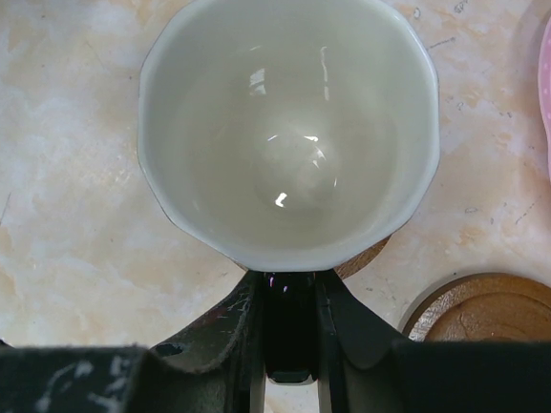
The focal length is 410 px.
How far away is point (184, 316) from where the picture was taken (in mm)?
235

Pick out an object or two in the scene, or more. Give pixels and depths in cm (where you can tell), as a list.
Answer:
- brown saucer (367, 256)
- cream mug (288, 124): 14.3 cm

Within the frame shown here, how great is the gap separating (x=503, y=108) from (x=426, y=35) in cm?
6.0

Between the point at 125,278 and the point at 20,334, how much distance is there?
0.226ft

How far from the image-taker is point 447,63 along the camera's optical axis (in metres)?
0.226

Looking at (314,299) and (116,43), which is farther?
(116,43)

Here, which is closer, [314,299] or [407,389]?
[407,389]

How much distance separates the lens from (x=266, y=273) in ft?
0.390

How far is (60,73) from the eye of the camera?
0.247 m

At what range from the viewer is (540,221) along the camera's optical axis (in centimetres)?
21.8

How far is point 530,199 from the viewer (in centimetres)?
21.9

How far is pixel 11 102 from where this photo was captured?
249 millimetres

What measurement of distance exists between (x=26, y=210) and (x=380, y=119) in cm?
21.5

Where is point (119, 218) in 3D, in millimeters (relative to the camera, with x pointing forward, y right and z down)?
(241, -88, 7)

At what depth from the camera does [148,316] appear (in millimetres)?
237

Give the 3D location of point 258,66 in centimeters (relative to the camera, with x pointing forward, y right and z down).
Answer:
(12.9, -0.5, -4.3)

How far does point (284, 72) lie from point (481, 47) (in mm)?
155
